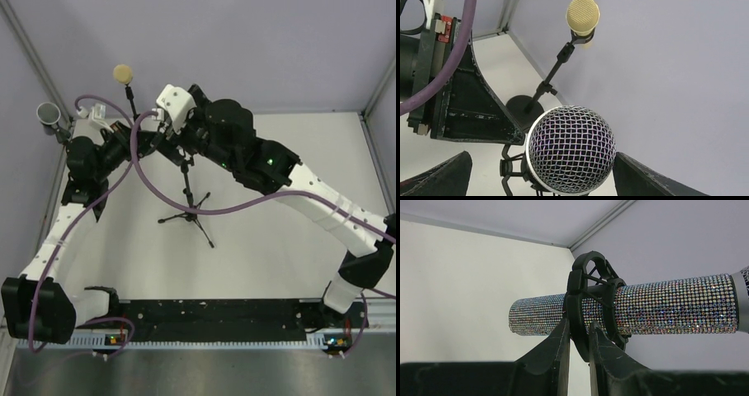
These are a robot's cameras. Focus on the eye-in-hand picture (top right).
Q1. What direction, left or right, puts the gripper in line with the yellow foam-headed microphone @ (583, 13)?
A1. Right.

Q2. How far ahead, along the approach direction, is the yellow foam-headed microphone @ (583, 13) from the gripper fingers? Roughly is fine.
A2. 26 cm.

